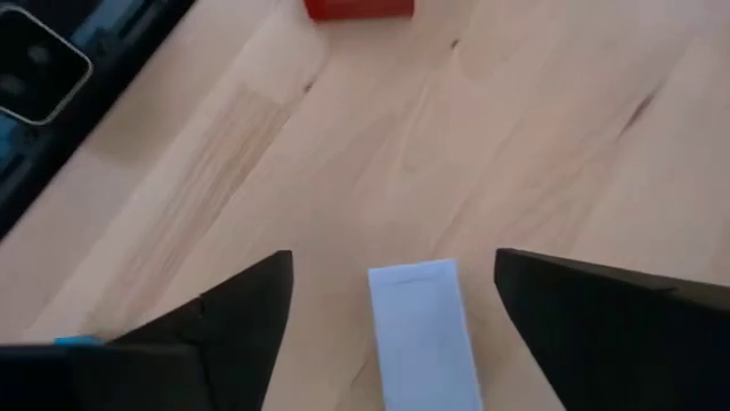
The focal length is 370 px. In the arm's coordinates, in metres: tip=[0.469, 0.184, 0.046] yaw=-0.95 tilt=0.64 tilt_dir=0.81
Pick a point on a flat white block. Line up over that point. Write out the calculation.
Flat white block: pixel (424, 331)
Where the gripper would land: (403, 278)
Error right in the image ≈ 0.007 m
Error up in the image ≈ -0.020 m
Image right, in the arm's axes = (cos(yaw), sin(yaw)) = (cos(-0.95), sin(-0.95)) = (0.582, -0.813)
Image up, in the arm's axes = (-sin(yaw), cos(yaw)) = (0.813, 0.582)
Move = error right · image right + error up · image up = 0.007 · (0.582, -0.813) + (-0.020) · (0.813, 0.582) = (-0.012, -0.017) m
Goal = tip + move = (0.469, 0.184) + (-0.012, -0.017) = (0.457, 0.167) m
Distance to move = √((-0.012)² + (-0.017)²) = 0.021 m
Lined up already (within 0.02 m)? 0.021 ≥ 0.02, so no
